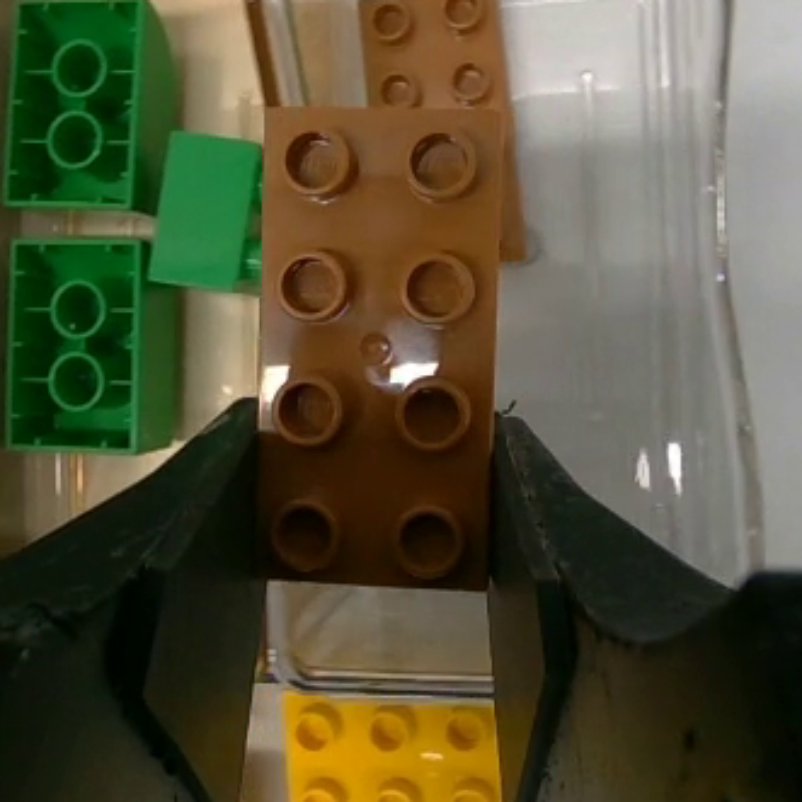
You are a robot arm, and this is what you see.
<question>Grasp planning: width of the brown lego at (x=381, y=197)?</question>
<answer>3.2 centimetres</answer>
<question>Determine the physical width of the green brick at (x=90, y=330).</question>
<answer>3.6 centimetres</answer>
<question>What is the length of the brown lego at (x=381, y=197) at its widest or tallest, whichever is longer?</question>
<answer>6.6 centimetres</answer>
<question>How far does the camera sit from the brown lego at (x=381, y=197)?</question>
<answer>13.2 centimetres</answer>
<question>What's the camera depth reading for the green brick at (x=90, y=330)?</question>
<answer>20.9 centimetres</answer>
